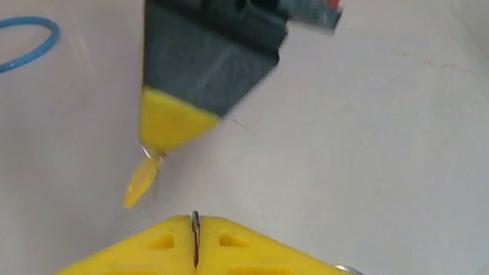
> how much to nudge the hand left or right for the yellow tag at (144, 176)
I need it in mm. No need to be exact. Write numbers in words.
left twenty-five millimetres
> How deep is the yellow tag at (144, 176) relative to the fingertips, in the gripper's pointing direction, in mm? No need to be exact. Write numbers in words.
one hundred ten millimetres
